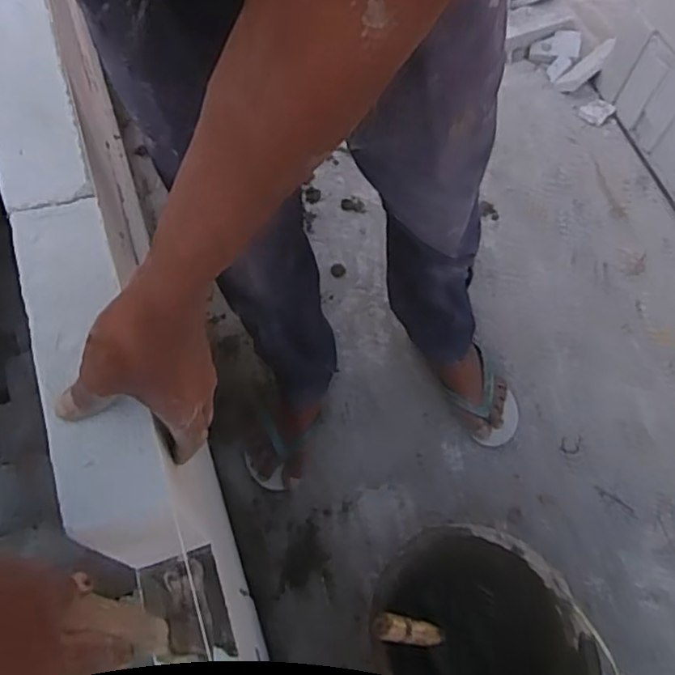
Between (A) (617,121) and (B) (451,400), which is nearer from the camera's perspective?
(B) (451,400)

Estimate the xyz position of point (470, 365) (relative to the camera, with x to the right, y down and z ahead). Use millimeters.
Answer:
(228, 48, 1080)

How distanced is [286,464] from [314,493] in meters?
0.067

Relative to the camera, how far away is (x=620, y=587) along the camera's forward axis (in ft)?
3.234

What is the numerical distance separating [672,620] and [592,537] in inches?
6.24

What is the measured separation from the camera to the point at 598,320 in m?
1.197

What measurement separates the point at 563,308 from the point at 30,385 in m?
2.033

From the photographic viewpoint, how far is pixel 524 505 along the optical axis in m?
1.028

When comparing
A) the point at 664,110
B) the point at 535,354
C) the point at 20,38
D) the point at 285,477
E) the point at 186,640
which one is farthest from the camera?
the point at 664,110

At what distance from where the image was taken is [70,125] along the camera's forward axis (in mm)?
560

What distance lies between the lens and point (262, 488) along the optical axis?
40.73 inches

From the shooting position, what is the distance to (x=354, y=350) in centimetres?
116.1

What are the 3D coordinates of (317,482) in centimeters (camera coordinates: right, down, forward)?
(-3.3, 24.2, 105.2)

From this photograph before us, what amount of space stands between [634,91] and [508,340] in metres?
0.628

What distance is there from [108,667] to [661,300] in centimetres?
118.4

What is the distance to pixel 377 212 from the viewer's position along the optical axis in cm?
128.8

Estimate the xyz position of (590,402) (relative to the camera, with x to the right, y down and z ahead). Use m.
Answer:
(0.450, 0.116, 1.122)

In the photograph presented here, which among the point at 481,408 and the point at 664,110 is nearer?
the point at 481,408

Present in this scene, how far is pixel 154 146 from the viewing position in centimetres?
59.5

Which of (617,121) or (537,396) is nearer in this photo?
(537,396)

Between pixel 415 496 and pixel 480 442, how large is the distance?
14.5cm

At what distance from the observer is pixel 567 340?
3.872ft

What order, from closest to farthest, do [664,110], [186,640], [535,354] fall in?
[186,640] → [535,354] → [664,110]
